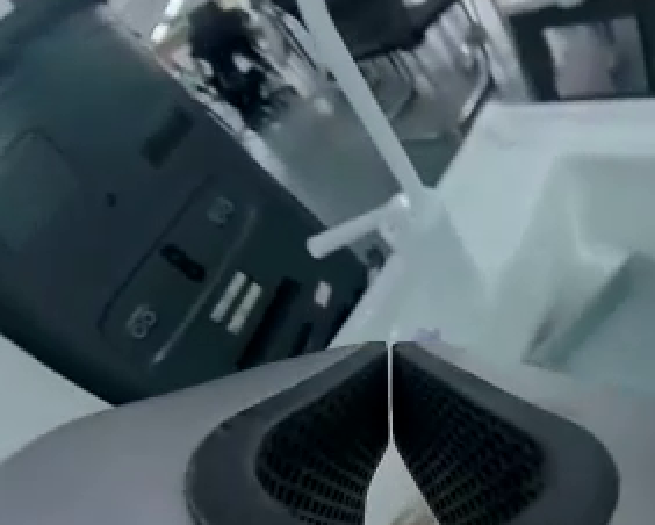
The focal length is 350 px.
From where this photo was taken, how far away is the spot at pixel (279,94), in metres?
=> 2.960 metres
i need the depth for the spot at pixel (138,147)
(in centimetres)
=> 52.1 centimetres
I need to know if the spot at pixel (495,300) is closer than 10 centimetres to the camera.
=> Nope
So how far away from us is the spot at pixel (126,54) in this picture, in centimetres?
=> 49.9 centimetres
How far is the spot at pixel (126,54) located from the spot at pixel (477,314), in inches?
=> 25.6 inches
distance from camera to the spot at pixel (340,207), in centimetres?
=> 155.9 centimetres
